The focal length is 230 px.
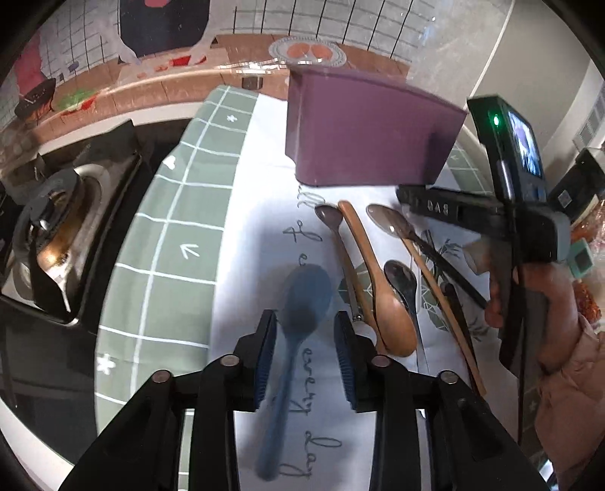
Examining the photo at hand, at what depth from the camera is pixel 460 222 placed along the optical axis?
13.2 centimetres

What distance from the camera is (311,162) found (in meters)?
0.188

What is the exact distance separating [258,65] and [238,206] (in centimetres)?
25.4

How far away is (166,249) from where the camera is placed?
0.154 meters

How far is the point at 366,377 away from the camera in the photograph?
69 millimetres

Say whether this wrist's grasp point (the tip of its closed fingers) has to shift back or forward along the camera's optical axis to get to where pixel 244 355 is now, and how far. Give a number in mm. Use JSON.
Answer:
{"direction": "back", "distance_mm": 53}

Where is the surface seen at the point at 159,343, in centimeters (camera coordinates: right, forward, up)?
(-9.2, 12.0, -5.7)

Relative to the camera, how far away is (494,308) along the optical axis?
0.138 m

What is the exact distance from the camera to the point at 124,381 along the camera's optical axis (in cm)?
9.5

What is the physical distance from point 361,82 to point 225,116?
191 mm

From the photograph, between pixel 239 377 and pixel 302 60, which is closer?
pixel 239 377

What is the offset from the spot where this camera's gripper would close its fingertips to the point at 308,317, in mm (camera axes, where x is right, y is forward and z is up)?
(4, 26, -8)

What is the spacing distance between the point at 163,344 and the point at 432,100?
0.276 m

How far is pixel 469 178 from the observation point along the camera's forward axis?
0.278 metres

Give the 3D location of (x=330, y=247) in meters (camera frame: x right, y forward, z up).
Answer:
(0.022, 0.189, 0.006)

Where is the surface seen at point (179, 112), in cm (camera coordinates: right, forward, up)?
(-18.9, 26.6, 21.7)

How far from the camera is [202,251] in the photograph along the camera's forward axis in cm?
16.4

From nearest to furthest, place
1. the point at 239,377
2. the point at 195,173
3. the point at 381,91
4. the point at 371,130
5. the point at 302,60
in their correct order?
the point at 239,377 < the point at 381,91 < the point at 371,130 < the point at 195,173 < the point at 302,60

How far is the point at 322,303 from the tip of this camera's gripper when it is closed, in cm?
3.6

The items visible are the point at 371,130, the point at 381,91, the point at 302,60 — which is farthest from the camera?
the point at 302,60

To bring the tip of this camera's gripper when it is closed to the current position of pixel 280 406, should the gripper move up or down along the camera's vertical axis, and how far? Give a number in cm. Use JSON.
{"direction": "down", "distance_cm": 5.9}

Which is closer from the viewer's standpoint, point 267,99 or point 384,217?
point 384,217

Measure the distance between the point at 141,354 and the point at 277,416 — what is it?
0.308 feet

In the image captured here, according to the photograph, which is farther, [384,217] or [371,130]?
[384,217]

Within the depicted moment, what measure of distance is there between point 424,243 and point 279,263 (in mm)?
142

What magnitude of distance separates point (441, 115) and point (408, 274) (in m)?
0.153

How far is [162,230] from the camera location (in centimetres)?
15.9
